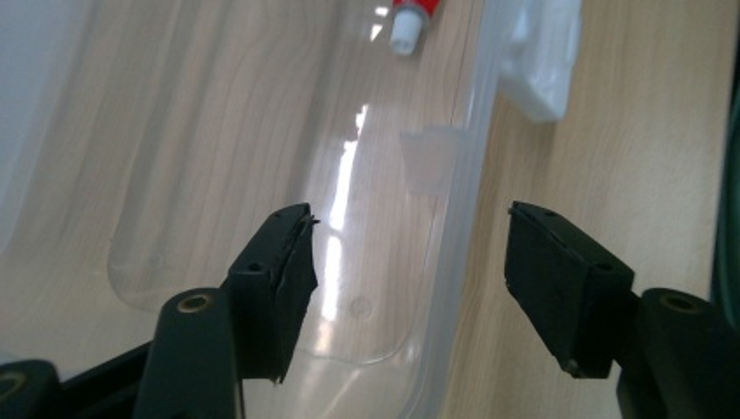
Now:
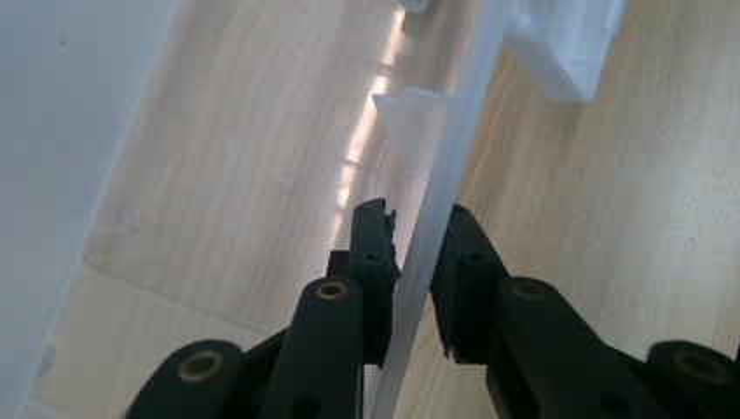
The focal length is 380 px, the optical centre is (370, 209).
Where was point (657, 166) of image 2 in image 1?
[620, 168]
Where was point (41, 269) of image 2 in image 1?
[78, 310]
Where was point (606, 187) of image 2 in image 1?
[580, 189]
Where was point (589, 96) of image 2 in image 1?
[561, 115]
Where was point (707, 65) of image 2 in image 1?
[649, 81]
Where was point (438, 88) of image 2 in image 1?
[429, 116]
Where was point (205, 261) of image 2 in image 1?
hidden
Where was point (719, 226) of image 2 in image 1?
[677, 213]
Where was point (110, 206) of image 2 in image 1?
[140, 246]
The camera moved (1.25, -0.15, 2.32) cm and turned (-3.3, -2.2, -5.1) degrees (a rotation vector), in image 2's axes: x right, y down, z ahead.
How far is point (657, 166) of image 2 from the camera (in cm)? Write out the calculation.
Match in image 1: (620, 168)
Lens distortion: small
Corrected for the turn = (620, 168) rotated by (3.3, 2.2, 5.1) degrees = (647, 168)
Shift in x = 647 - 657 = -10 px
Pixels from centre = 647 - 370 = 277 px
Depth = (focal length * move right - pixels from centre * move ahead) / shift = (380 * 1.25 - 277 * 2.32) / (-10) = (475 - 642.64) / (-10) = -167.64 / (-10) = 16.8 cm
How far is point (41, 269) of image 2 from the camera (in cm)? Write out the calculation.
Match in image 1: (78, 310)
Lens distortion: small
Corrected for the turn = (78, 310) rotated by (3.3, 2.2, 5.1) degrees = (97, 260)
Shift in x = 97 - 41 = 56 px
Pixels from centre = 97 - 370 = -273 px
Depth = (focal length * move right - pixels from centre * move ahead) / shift = (380 * 1.25 - (-273) * 2.32) / 56 = (475 - (-633.36)) / 56 = 1108.36 / 56 = 19.8 cm
